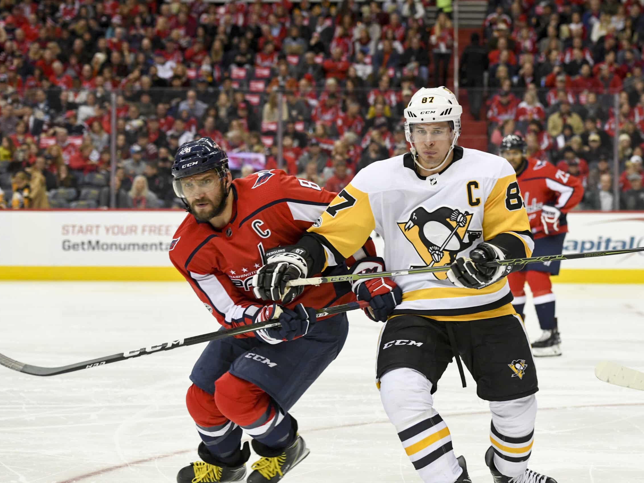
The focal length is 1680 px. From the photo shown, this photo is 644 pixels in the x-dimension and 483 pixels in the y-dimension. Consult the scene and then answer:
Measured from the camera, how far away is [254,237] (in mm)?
5455

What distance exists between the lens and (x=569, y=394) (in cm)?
843

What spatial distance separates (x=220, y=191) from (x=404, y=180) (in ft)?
1.95

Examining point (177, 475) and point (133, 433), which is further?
point (133, 433)

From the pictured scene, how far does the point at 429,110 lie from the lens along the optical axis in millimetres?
5138

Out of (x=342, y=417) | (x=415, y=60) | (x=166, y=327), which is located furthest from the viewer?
(x=415, y=60)

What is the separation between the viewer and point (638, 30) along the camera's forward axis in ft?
77.8

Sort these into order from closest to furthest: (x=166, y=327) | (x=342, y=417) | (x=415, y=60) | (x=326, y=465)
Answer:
(x=326, y=465), (x=342, y=417), (x=166, y=327), (x=415, y=60)

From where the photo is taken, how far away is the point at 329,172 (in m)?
17.7

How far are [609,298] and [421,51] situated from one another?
7408mm

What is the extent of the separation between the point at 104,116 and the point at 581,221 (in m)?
5.22

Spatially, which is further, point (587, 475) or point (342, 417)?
point (342, 417)

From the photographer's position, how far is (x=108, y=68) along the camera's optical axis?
22681mm

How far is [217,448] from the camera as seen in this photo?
562cm

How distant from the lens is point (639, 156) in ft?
57.6

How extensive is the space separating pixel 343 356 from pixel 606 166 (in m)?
7.95

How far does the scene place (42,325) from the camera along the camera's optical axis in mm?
12526

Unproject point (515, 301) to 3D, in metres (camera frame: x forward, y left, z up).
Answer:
(10.69, -1.23, -0.38)

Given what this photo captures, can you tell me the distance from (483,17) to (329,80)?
742cm

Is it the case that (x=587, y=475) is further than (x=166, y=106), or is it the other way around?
(x=166, y=106)

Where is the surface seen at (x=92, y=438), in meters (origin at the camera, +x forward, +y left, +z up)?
(6.89, 0.94, -0.81)

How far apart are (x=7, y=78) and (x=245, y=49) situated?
142 inches

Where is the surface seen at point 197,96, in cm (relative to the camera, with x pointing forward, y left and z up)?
(1820, 135, 157)
